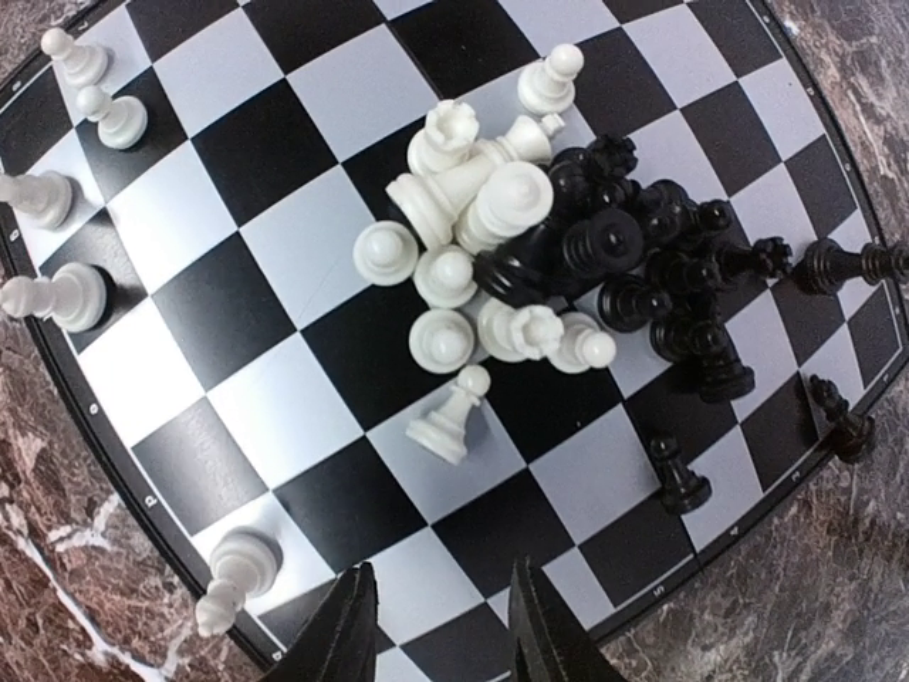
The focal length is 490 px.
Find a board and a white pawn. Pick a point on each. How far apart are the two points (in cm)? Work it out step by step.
Board: at (247, 387), depth ≈ 12.1 cm
White pawn: at (441, 432), depth ≈ 11.9 cm
Offset in the image plane ≈ 5.2 cm
Depth offset = 12.1 − 11.9 = 0.2 cm
Distance = √(offset in the image plane² + depth offset²) = √(5.2² + 0.2²) = 5.2 cm
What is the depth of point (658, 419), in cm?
13.1
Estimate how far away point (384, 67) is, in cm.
11.8
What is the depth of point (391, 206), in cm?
12.0
